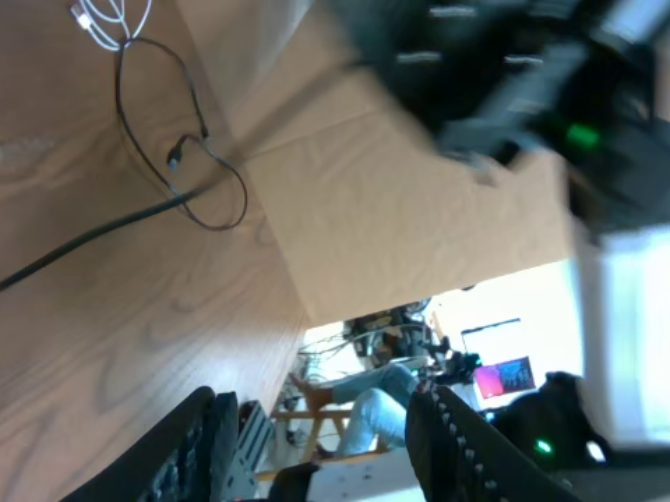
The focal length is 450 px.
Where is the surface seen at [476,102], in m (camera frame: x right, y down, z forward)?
(0.063, -0.067, 0.204)

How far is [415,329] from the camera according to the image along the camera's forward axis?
3758mm

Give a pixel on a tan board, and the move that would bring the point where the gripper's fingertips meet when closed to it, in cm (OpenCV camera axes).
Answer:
[405,209], offset (14.4, -11.7, 82.4)

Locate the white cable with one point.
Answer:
[105,17]

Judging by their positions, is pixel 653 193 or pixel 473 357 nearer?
pixel 653 193

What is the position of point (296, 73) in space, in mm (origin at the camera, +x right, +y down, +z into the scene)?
(-73, -335, 851)

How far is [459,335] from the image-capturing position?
2.88 meters

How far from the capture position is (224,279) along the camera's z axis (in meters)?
0.73

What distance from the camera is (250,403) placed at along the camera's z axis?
0.69 metres

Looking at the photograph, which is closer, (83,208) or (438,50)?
(438,50)

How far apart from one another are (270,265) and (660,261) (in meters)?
0.72

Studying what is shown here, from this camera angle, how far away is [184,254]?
647 millimetres

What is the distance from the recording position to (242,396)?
68.9 cm

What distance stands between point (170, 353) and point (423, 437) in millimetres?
525

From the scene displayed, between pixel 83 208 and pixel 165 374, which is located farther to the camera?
pixel 165 374

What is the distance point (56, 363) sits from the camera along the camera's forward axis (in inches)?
16.12

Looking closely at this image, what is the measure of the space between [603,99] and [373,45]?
0.15m

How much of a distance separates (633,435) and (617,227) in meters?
0.17

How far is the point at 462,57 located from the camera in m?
0.20
